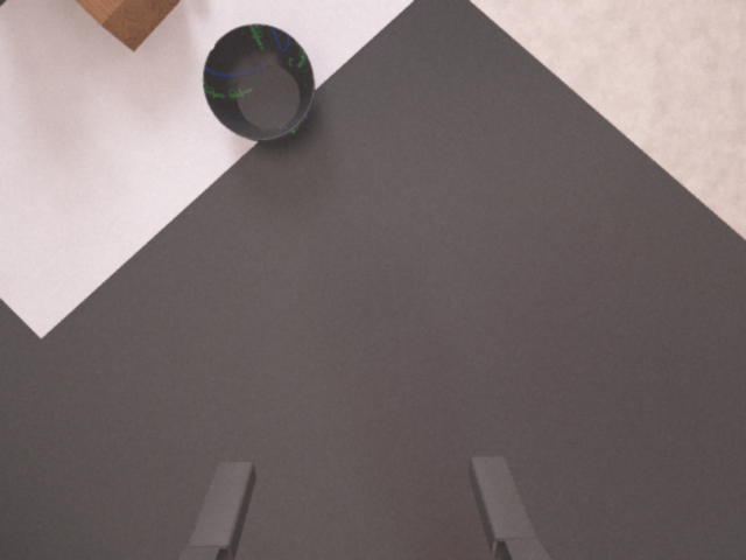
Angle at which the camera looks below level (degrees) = 84
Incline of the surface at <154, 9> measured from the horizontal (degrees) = 90
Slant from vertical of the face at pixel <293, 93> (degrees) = 88
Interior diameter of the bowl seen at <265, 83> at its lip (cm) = 8.9
